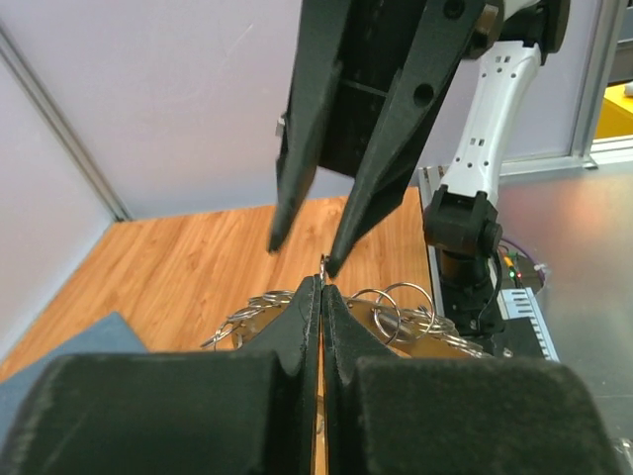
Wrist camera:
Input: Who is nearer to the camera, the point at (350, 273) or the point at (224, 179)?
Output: the point at (350, 273)
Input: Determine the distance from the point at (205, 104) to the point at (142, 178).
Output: 0.260 metres
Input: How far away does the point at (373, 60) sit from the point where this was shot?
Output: 0.172 metres
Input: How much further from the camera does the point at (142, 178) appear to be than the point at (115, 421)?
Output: 0.862 metres
